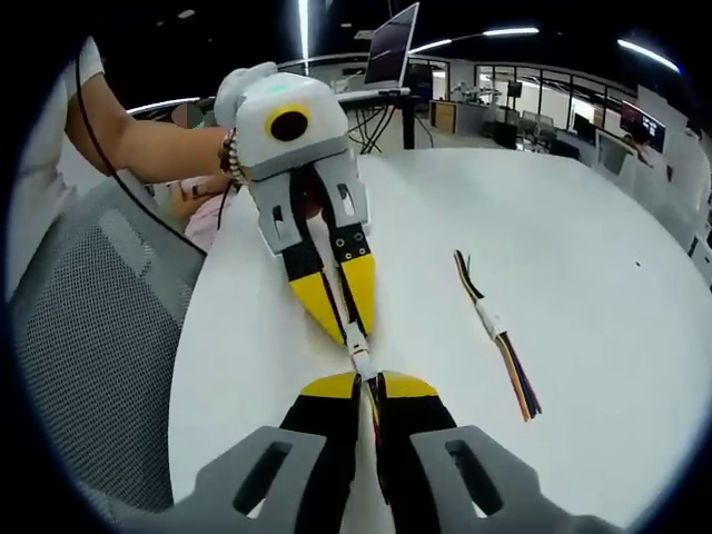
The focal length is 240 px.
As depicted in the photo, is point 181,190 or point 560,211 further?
point 181,190

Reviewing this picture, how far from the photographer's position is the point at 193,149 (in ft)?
0.65

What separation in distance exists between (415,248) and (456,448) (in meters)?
0.20

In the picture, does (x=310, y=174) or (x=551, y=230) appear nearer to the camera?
(x=310, y=174)

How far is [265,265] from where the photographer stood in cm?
23.0

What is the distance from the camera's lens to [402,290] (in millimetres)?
191

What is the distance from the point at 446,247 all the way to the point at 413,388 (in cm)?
16.9

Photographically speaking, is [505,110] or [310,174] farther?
[505,110]

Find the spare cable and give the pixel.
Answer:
(498, 334)

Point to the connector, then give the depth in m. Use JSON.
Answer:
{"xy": [362, 362], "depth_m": 0.134}

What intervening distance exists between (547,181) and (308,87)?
516 millimetres

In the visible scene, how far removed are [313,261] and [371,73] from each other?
716 millimetres

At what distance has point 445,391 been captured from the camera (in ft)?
0.42

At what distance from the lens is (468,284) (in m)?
0.18

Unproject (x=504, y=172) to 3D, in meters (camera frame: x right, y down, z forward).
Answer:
(0.287, -0.201, 0.392)

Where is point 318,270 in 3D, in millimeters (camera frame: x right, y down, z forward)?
(-28, 0, 144)

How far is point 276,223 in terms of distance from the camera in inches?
5.97

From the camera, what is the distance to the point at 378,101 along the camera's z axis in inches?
16.78

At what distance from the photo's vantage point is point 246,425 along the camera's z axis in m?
0.12
